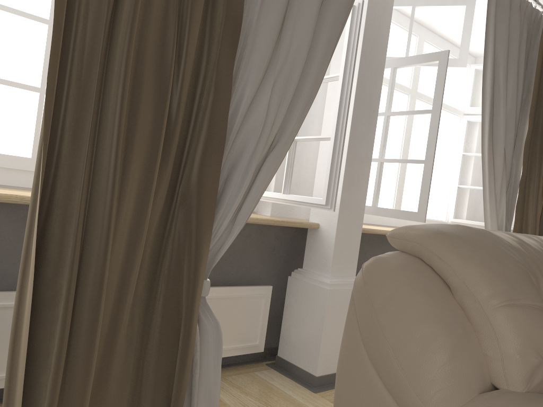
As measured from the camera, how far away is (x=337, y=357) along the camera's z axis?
2392 millimetres

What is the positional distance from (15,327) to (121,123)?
0.55 metres

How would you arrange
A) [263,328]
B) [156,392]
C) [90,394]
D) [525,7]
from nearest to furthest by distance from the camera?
[90,394] → [156,392] → [263,328] → [525,7]

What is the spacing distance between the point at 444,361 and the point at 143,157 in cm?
89

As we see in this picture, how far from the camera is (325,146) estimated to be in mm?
2479

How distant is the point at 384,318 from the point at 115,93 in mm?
876

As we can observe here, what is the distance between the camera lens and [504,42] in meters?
2.51

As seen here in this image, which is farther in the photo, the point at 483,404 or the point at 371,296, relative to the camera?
the point at 371,296

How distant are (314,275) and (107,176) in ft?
4.85

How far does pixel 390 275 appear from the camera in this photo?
1258 mm

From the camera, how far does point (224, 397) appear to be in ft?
6.81

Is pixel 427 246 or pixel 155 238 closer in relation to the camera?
pixel 427 246

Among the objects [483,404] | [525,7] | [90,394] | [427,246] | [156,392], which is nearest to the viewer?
[483,404]

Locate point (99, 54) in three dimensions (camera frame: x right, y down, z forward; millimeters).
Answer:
(-409, -356, 1122)

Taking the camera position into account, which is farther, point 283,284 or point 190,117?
point 283,284

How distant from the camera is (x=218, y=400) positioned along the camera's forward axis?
1.53 meters

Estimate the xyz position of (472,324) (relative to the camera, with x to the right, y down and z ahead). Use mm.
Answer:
(497, 299, 1162)

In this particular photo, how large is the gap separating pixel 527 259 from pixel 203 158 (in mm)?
959

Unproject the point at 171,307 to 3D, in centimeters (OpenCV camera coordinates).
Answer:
(-29, 30, 136)

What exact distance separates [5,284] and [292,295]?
1340 mm

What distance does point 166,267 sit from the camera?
1.36 meters

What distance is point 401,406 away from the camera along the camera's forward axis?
1127mm

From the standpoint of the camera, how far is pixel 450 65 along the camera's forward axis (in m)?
2.78
